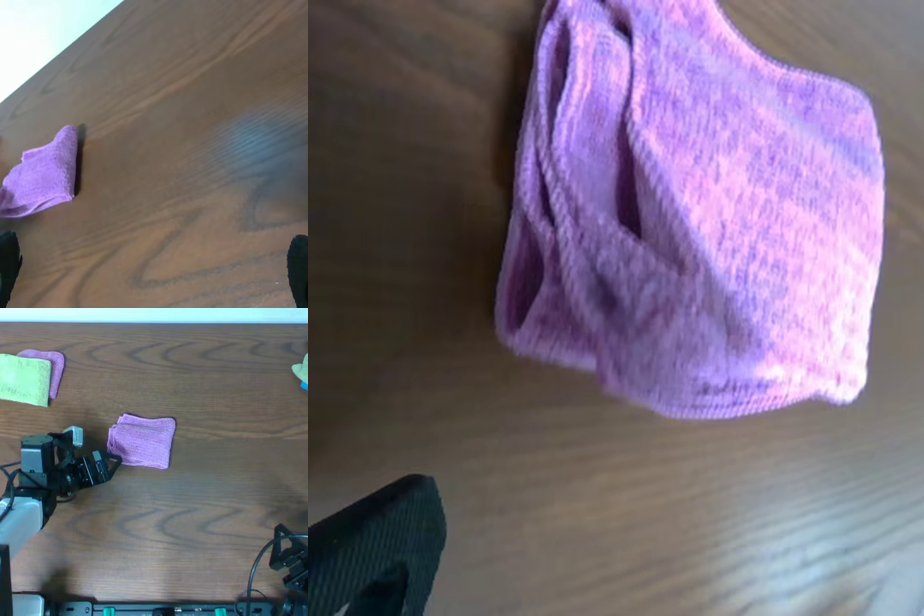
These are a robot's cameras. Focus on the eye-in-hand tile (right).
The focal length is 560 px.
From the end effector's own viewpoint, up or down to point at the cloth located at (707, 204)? Up
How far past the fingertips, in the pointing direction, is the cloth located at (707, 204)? 2.6 in
